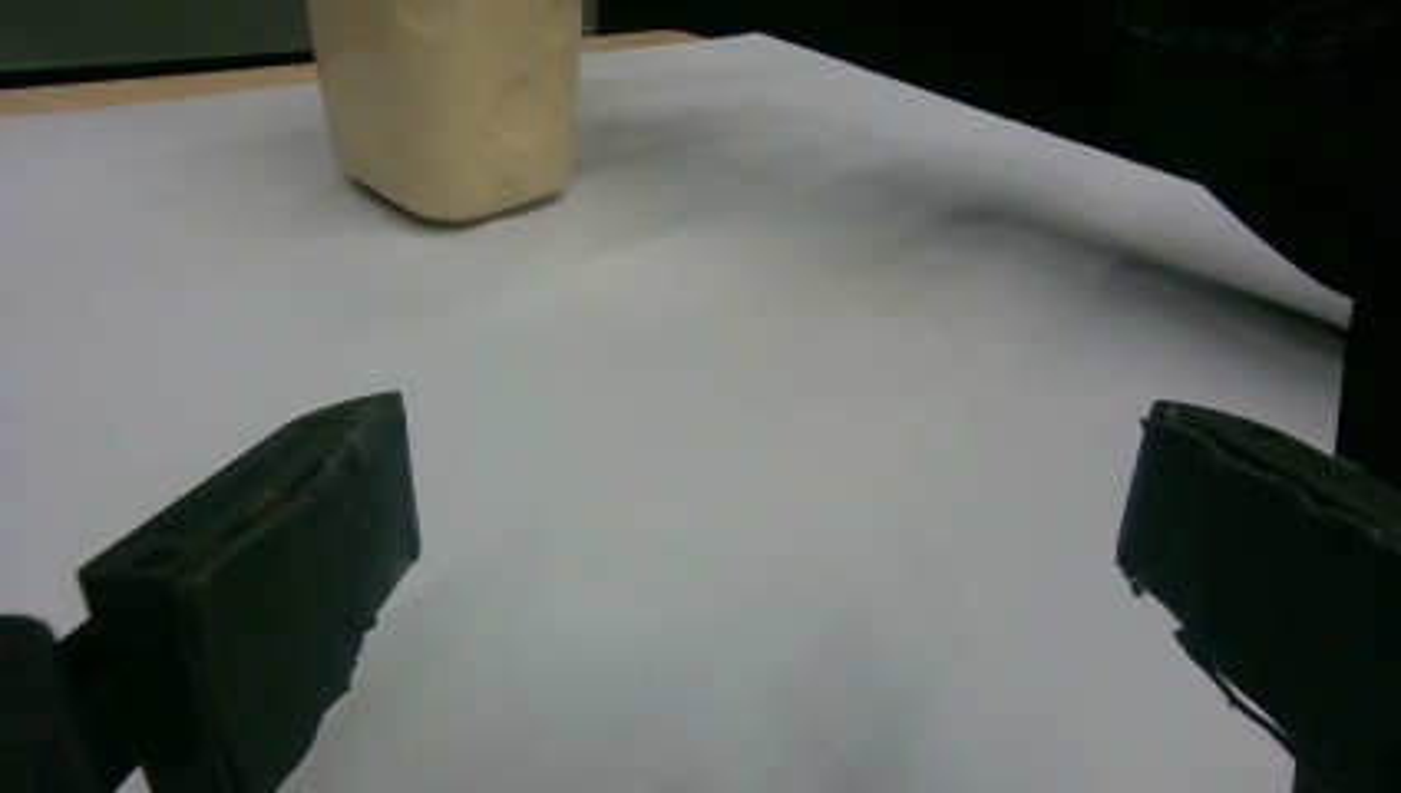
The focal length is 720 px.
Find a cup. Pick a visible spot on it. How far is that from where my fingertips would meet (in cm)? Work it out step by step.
Where the fingertips would meet: pixel (761, 444), depth ~ 11.4 cm
Cup: pixel (451, 100), depth ~ 25.9 cm
Ahead = object depth - fingertip depth = 25.9 - 11.4 = 14.5 cm
Right of the fingertips ~ -10.0 cm
Down from the fingertips ~ -11.5 cm
Distance = sqrt(ahead**2 + right**2 + down**2) = sqrt(14.5**2 + (-10.0)**2 + (-11.5)**2) = 21.0 cm
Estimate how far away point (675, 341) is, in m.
0.257
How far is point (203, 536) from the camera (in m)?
0.057
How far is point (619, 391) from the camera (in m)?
0.231
